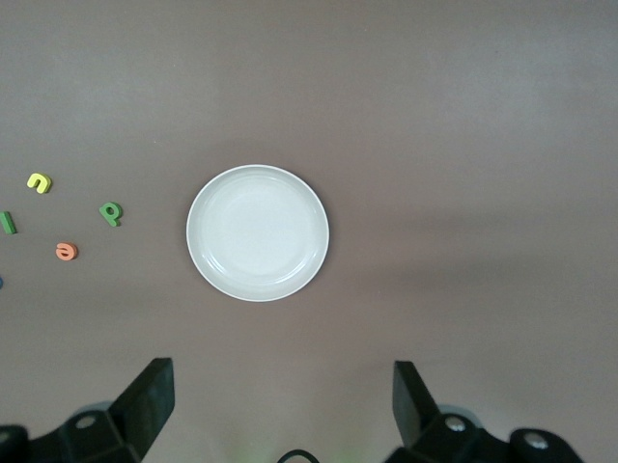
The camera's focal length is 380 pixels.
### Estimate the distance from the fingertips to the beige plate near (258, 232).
390 millimeters

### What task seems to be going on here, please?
Possibly moving small letters onto a plate

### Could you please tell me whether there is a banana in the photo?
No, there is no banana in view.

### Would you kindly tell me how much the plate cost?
Sorry, the photo can't tell me that

